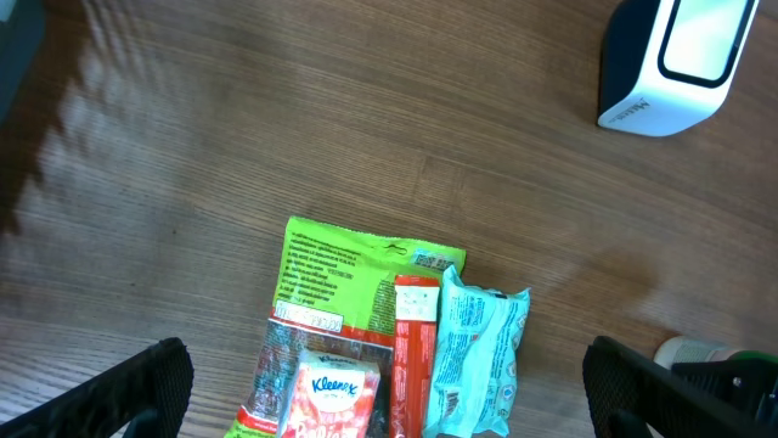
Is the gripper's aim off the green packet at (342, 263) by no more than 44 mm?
no
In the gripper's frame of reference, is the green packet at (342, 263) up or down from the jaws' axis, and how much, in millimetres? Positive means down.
+82
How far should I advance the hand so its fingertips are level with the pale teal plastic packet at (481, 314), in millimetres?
158
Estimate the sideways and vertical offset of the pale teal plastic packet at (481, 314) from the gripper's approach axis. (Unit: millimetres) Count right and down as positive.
(+68, +117)
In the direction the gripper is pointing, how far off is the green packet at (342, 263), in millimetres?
172
